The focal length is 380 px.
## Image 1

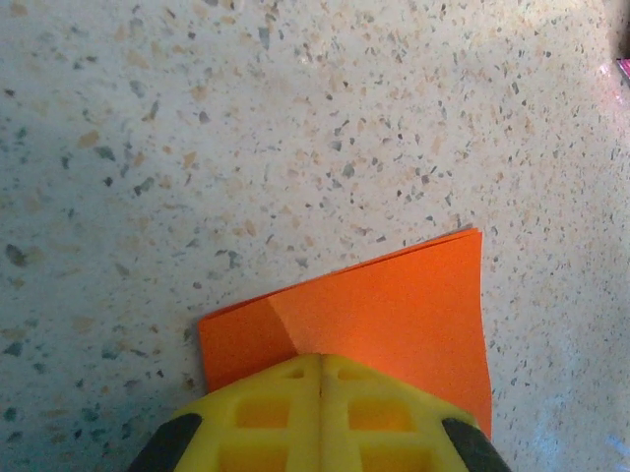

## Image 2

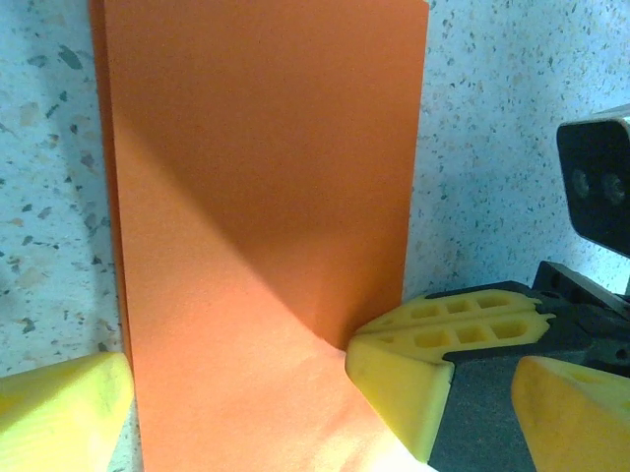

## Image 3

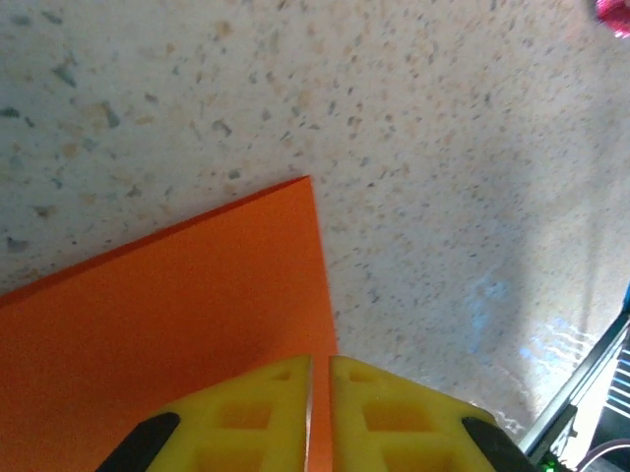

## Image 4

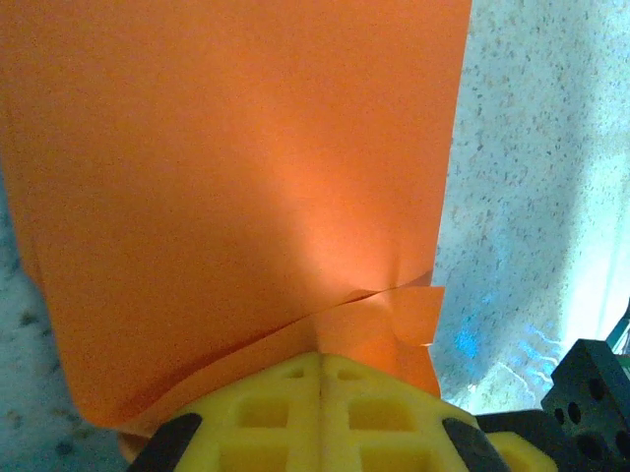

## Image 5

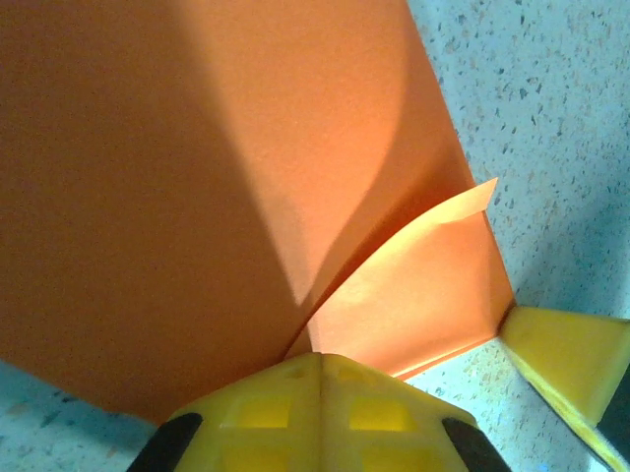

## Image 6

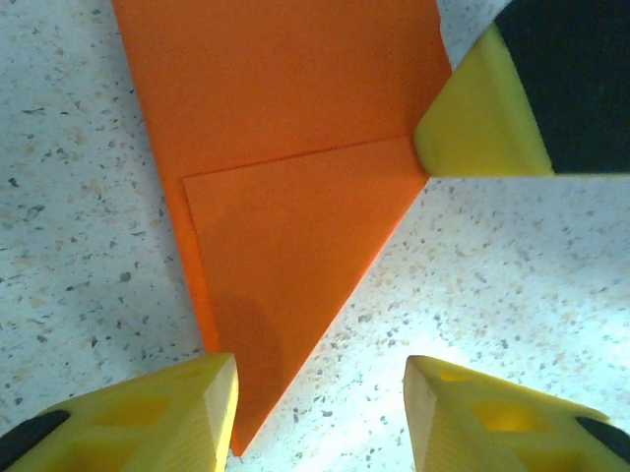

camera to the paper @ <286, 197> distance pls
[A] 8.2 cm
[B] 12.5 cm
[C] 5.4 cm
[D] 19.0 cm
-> [B] 12.5 cm
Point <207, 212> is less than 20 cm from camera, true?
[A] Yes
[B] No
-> [A] Yes
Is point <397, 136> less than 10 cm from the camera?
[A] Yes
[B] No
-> [B] No
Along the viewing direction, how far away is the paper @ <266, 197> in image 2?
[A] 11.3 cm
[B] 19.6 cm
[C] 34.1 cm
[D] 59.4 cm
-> [A] 11.3 cm
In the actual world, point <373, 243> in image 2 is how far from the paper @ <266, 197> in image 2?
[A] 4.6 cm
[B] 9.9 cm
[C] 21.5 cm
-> [A] 4.6 cm
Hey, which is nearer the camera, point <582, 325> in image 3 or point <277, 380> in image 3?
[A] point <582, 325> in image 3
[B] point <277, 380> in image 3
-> [B] point <277, 380> in image 3
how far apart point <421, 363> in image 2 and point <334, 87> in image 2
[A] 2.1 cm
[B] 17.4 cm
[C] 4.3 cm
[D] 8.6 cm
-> [D] 8.6 cm
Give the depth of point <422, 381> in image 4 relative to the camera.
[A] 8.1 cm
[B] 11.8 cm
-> [B] 11.8 cm
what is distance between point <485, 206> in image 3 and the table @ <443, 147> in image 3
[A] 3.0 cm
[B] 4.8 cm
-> [B] 4.8 cm
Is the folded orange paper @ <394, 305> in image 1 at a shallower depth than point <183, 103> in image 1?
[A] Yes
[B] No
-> [B] No
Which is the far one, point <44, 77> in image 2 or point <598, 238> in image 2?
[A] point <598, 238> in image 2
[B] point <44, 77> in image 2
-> [A] point <598, 238> in image 2
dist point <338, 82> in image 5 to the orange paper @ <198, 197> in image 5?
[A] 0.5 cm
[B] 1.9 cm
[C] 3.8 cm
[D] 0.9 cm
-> [C] 3.8 cm
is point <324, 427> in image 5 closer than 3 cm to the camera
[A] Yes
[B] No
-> [B] No
